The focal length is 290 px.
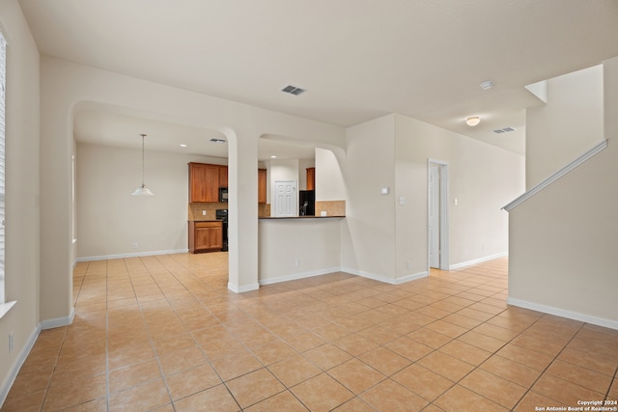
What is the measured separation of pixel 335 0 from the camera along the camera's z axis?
2.10 metres

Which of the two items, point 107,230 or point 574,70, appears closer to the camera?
point 574,70

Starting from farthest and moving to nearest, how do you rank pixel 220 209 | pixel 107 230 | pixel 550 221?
1. pixel 220 209
2. pixel 107 230
3. pixel 550 221

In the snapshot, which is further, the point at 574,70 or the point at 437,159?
the point at 437,159

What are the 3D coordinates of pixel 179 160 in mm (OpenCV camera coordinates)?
(-3600, -1258, 7938)

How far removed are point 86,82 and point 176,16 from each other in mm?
1544

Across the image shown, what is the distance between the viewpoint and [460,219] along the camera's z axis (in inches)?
226

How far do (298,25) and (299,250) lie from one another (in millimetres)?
3500

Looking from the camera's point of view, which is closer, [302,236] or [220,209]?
[302,236]

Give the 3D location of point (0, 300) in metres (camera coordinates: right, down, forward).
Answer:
(-2.05, 0.63, 1.91)

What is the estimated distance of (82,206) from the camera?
6684 mm

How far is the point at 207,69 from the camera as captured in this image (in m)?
3.14

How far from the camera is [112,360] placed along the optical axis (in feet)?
7.64

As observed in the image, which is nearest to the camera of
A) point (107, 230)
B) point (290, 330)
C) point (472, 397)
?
point (472, 397)

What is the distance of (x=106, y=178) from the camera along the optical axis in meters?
6.97

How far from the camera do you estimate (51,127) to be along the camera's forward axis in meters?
2.90

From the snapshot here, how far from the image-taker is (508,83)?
3.46m

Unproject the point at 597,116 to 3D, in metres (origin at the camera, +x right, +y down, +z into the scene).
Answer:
(3.96, -1.23, 3.93)

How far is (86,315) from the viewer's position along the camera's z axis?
3.30 m

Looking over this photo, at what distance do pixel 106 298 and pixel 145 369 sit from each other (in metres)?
2.29

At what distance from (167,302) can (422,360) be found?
3.12 m

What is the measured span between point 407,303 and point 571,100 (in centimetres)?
373

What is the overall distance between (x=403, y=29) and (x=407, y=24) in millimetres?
65
